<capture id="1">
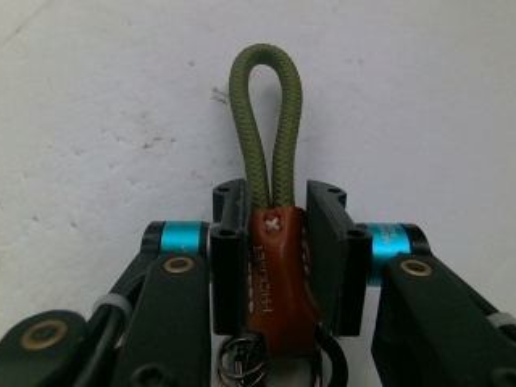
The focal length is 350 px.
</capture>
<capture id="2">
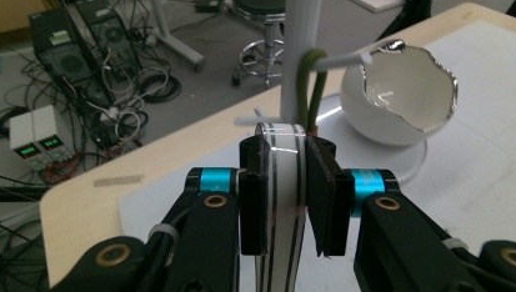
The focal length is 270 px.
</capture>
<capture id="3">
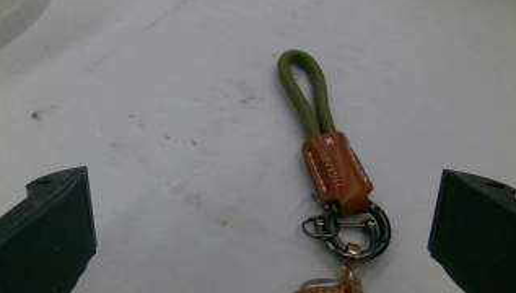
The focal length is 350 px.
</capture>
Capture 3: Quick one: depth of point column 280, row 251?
15.0 cm
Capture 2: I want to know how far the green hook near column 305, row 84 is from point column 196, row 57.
148.1 cm
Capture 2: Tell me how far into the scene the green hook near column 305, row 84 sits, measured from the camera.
17.8 cm
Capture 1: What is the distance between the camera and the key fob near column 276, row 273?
8.8 cm
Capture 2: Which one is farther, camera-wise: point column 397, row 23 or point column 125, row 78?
point column 125, row 78
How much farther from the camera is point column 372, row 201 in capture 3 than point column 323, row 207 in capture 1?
7.3 cm
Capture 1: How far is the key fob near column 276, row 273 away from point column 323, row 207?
2.0 cm
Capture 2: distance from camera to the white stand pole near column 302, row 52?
16.6 cm
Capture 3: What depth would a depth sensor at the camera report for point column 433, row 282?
14.8 cm
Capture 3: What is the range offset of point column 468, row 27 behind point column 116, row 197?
9.3 cm
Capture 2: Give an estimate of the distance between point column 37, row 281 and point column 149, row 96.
89.4 cm
